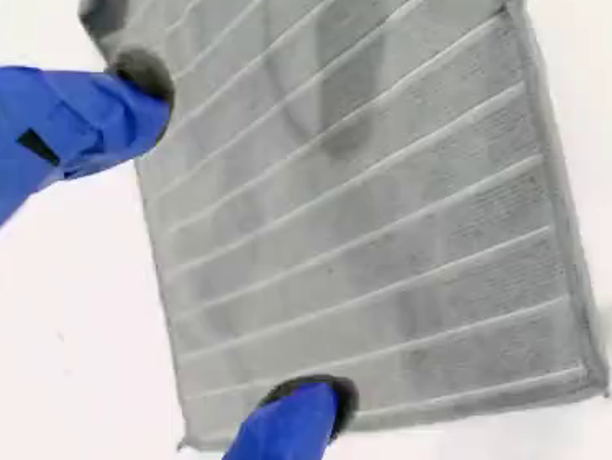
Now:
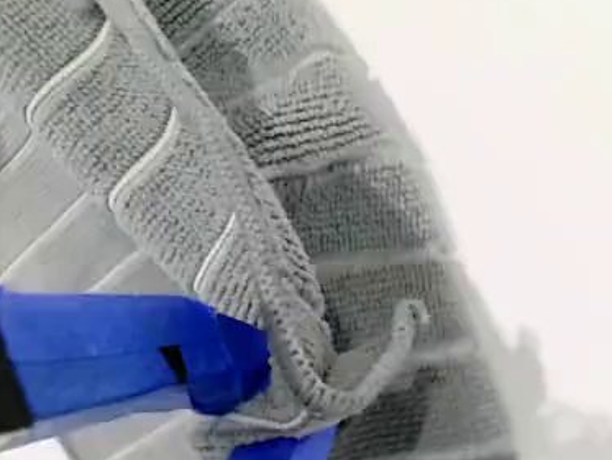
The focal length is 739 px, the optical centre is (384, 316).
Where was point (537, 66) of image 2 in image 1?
out of view
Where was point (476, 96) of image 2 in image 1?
out of view
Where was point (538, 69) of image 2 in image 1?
out of view
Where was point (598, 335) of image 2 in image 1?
out of view
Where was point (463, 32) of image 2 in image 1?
out of view
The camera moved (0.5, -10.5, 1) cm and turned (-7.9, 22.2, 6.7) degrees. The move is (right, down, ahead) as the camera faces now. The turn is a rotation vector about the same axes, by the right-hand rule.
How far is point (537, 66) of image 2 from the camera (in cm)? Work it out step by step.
Match in image 1: out of view, so can't triangulate
Estimated depth ≈ 16.8 cm
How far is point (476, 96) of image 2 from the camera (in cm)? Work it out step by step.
Match in image 1: out of view, so can't triangulate
Estimated depth ≈ 17.5 cm
